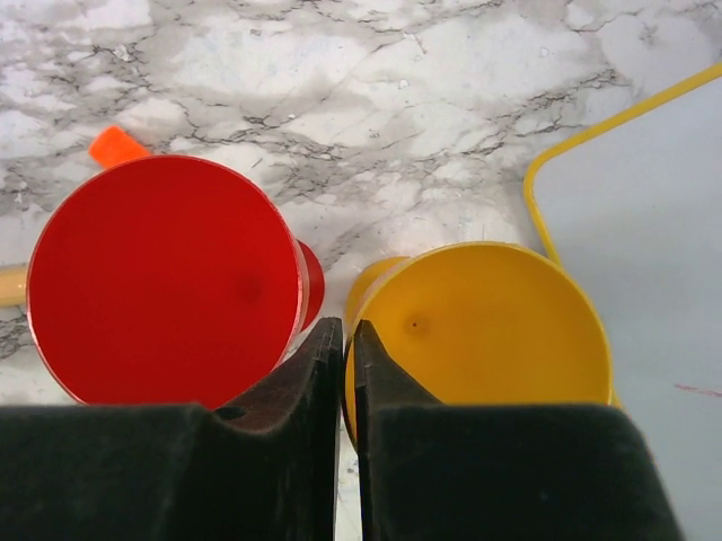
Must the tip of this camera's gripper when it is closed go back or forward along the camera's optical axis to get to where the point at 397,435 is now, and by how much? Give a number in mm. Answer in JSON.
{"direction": "back", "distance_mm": 118}

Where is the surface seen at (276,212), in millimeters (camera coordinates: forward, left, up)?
(132, 26, 18)

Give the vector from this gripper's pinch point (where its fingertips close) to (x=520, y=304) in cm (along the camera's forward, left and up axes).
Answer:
(1.5, -6.4, 0.8)

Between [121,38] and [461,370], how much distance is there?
1.009 ft

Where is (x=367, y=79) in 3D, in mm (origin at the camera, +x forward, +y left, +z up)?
(304, -2, 134)

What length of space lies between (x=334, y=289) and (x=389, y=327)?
12.2cm

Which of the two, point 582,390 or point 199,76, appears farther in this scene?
point 199,76

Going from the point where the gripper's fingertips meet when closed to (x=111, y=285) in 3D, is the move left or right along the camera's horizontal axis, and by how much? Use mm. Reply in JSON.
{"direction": "left", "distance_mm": 80}

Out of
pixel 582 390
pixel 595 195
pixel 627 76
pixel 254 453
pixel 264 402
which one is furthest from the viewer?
pixel 627 76

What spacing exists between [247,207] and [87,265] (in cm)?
5.5

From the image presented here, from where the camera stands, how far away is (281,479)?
51 millimetres

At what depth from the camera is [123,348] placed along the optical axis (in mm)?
149

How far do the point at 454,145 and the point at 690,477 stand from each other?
0.255m

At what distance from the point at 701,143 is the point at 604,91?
120 millimetres

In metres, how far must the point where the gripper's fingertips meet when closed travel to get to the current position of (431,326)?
0.050

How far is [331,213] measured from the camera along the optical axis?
30.1 cm

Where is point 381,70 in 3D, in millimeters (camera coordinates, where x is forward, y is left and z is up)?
(305, -12, 141)

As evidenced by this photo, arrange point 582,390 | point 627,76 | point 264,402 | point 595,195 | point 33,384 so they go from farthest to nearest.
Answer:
point 627,76
point 33,384
point 595,195
point 582,390
point 264,402

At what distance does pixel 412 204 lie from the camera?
304 mm

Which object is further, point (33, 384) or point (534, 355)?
point (33, 384)

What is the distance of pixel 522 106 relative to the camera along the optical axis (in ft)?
1.014

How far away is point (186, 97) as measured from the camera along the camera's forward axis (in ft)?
0.976

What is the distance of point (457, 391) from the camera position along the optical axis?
178 mm

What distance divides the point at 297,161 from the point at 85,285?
0.600 feet

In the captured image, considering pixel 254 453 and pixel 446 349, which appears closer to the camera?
pixel 254 453

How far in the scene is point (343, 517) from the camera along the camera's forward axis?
0.981 feet

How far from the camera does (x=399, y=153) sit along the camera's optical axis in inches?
11.98
